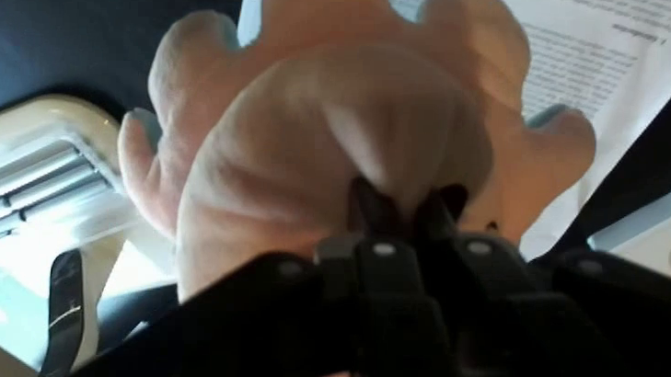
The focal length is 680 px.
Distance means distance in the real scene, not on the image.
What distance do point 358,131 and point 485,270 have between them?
0.051 meters

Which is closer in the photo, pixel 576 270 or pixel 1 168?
pixel 576 270

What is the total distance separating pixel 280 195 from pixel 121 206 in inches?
11.91

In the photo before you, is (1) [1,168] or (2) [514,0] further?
(1) [1,168]

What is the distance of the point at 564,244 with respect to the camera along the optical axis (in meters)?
0.446

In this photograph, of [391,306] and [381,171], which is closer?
[391,306]

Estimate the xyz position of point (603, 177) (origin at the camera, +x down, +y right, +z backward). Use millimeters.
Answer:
(-7, 152, -402)

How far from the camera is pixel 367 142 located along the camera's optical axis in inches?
6.34

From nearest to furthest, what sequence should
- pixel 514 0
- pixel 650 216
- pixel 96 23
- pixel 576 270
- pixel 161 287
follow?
1. pixel 576 270
2. pixel 514 0
3. pixel 96 23
4. pixel 650 216
5. pixel 161 287

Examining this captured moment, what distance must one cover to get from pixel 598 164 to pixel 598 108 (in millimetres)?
39

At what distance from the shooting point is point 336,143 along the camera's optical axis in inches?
6.50

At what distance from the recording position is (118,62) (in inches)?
14.94

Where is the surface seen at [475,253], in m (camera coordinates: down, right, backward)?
(0.012, 0.026, -0.132)

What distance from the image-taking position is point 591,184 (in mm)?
406

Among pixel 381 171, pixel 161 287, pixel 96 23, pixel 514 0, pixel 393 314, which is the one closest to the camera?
pixel 393 314

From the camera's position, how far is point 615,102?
366 millimetres

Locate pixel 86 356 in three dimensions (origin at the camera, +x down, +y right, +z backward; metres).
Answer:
(0.109, -0.161, -0.428)

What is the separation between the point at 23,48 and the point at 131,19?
74 millimetres

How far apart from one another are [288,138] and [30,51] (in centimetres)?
27.9

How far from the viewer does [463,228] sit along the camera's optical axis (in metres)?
0.170

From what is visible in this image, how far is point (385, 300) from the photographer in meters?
0.106

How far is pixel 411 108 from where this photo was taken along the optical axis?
0.533 ft

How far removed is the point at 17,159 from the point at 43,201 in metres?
0.034
